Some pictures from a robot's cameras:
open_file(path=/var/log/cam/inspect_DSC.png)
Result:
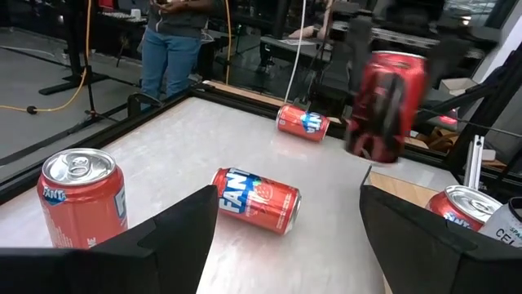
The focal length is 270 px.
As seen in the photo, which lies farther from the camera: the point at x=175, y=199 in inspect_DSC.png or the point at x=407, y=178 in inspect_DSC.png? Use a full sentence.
Of the two, the point at x=175, y=199 in inspect_DSC.png and the point at x=407, y=178 in inspect_DSC.png, the farther is the point at x=407, y=178 in inspect_DSC.png.
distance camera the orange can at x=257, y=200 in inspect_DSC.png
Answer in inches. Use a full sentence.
The orange can at x=257, y=200 in inspect_DSC.png is at a depth of 13.7 inches.
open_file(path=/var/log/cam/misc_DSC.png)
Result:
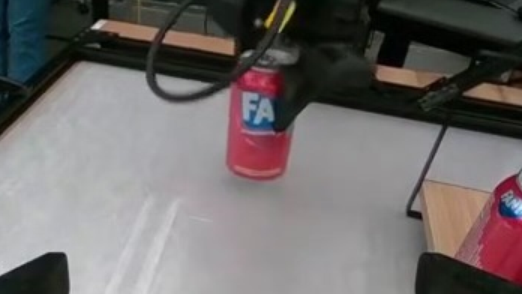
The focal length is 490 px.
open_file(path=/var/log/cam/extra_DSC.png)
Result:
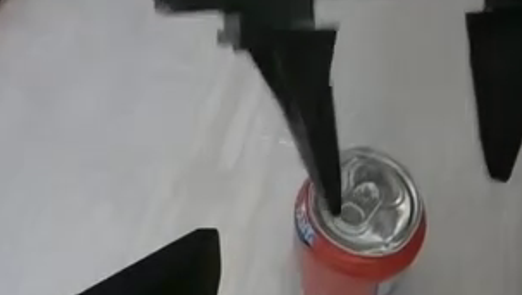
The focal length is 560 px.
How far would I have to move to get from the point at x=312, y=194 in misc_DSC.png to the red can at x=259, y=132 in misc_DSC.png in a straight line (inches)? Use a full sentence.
The distance separating the point at x=312, y=194 in misc_DSC.png and the red can at x=259, y=132 in misc_DSC.png is roughly 4.4 inches.
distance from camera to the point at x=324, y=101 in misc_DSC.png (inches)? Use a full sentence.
The depth of the point at x=324, y=101 in misc_DSC.png is 28.0 inches.
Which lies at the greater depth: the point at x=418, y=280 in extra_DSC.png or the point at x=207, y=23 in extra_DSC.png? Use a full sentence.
Measured from the camera, the farther of the point at x=418, y=280 in extra_DSC.png and the point at x=207, y=23 in extra_DSC.png is the point at x=207, y=23 in extra_DSC.png.
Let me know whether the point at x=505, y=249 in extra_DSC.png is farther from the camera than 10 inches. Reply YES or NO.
YES
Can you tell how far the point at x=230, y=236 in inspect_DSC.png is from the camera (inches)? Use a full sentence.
Measured from the camera, the point at x=230, y=236 in inspect_DSC.png is 14.0 inches away.
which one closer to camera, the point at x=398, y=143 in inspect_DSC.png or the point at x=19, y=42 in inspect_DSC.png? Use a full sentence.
Measured from the camera, the closer of the point at x=398, y=143 in inspect_DSC.png and the point at x=19, y=42 in inspect_DSC.png is the point at x=398, y=143 in inspect_DSC.png.
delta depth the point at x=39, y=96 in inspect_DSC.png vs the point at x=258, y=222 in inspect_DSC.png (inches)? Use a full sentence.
The depth of the point at x=39, y=96 in inspect_DSC.png minus the depth of the point at x=258, y=222 in inspect_DSC.png comes out to 73.5 inches.
